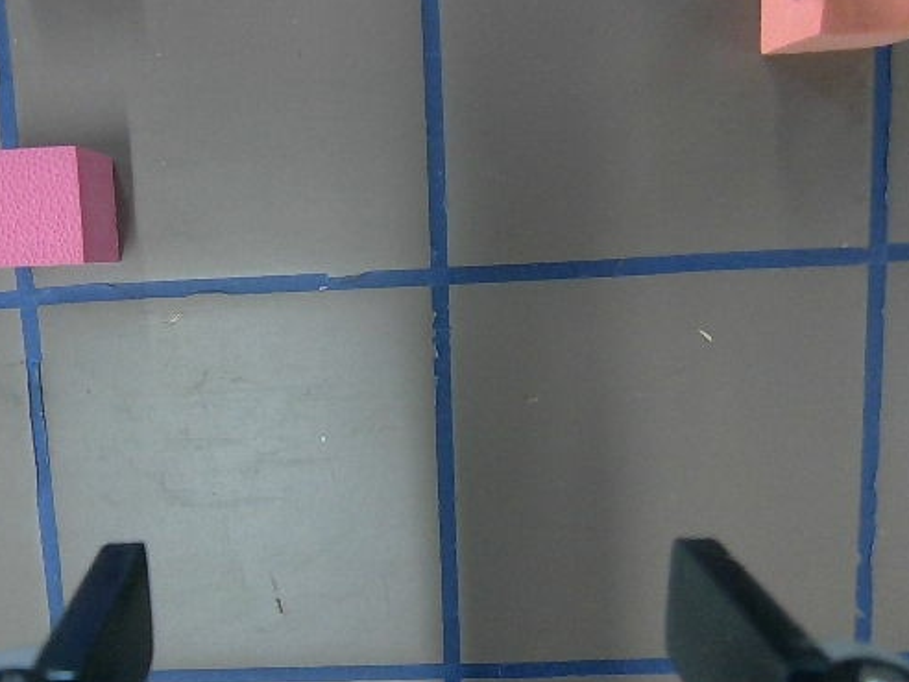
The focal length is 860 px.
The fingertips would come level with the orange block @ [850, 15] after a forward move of 28.2cm.
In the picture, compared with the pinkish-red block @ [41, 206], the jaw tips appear lower.
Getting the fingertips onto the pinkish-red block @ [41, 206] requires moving 17.3cm left, 5.0cm up and 29.4cm forward.
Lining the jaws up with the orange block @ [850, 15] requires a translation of 21.8cm right and 14.0cm up.
